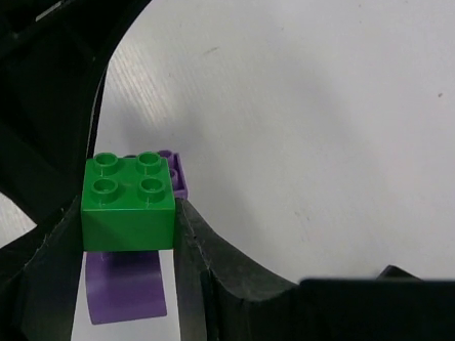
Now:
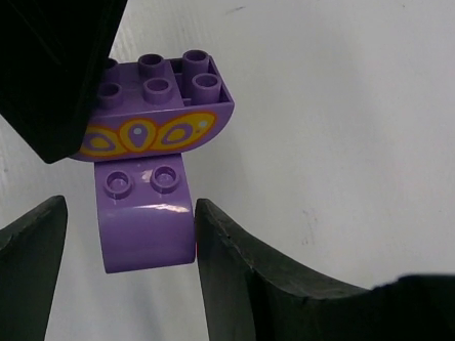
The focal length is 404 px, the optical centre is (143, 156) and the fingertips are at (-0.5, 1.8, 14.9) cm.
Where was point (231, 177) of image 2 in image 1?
[227, 193]
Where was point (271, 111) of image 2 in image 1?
[254, 131]
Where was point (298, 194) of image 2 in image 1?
[289, 198]
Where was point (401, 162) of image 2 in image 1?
[380, 158]
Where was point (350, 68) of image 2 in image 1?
[320, 83]
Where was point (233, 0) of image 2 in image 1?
[208, 43]
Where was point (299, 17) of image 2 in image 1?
[268, 47]
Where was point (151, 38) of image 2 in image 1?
[143, 86]
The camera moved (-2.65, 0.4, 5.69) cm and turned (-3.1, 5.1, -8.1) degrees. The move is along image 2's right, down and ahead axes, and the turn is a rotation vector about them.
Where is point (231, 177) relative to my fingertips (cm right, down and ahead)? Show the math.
Same point in image 1: (227, 193)
Lens distortion: small
With the camera's turn undone = (227, 193) rotated by (3.1, -5.1, 8.1) degrees = (186, 179)
Parallax in x = 186 - 231 = -45 px
Pixels from centre = 186 - 143 = 43 px
Depth = (focal length * move right - pixels from centre * move ahead) / parallax = (404 * (-2.65) - 43 * 5.69) / (-45) = (-1070.6 - 244.67) / (-45) = -1315.27 / (-45) = 29.2 cm
Right of the camera = (x - centre x) * depth / focal length = (231 - 143) * 29.2 / 404 = 6.4 cm
Down from the camera = (y - centre y) * depth / focal length = (177 - 156) * 29.2 / 404 = 1.5 cm
From the fingertips = (right, down, depth) - fingertips = (6.4, 1.5, 29.2) - (-0.5, 1.8, 14.9) = (6.9, -0.3, 14.3) cm
Between the fingers? no
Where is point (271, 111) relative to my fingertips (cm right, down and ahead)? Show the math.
Same point in image 1: (254, 131)
Lens distortion: small
With the camera's turn undone = (254, 131) rotated by (3.1, -5.1, 8.1) degrees = (220, 123)
Parallax in x = 220 - 271 = -51 px
Pixels from centre = 220 - 143 = 77 px
Depth = (focal length * move right - pixels from centre * move ahead) / parallax = (404 * (-2.65) - 77 * 5.69) / (-51) = (-1070.6 - 438.13) / (-51) = -1508.73 / (-51) = 29.6 cm
Right of the camera = (x - centre x) * depth / focal length = (271 - 143) * 29.6 / 404 = 9.4 cm
Down from the camera = (y - centre y) * depth / focal length = (111 - 156) * 29.6 / 404 = -3.3 cm
From the fingertips = (right, down, depth) - fingertips = (9.4, -3.3, 29.6) - (-0.5, 1.8, 14.9) = (9.9, -5.1, 14.7) cm
Between the fingers? no
